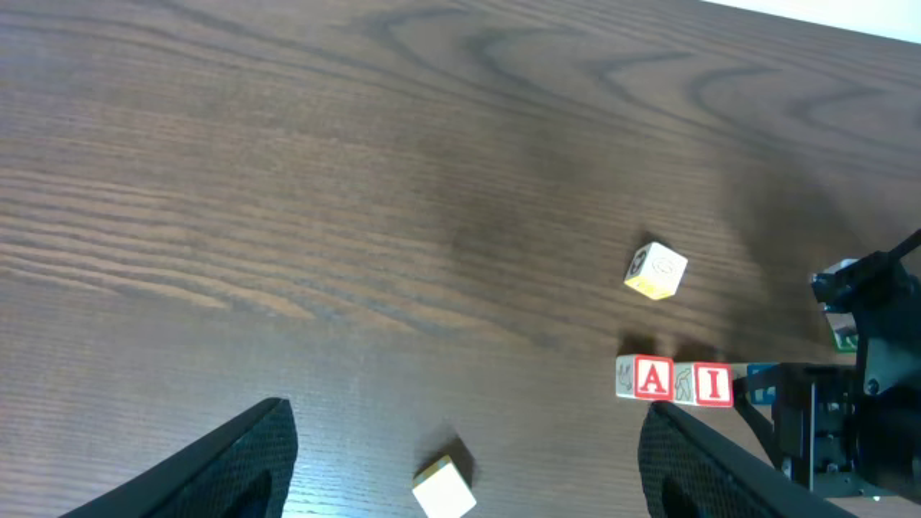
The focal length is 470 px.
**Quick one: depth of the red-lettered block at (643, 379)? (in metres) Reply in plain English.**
Measured from the camera, the red-lettered block at (643, 379) is 0.325m away.

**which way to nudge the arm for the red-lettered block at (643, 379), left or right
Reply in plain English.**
Compared with the jaws, the red-lettered block at (643, 379) is off to the right.

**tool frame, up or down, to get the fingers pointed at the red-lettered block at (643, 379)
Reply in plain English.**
In gripper coordinates, the vertical direction toward the red-lettered block at (643, 379) is down.

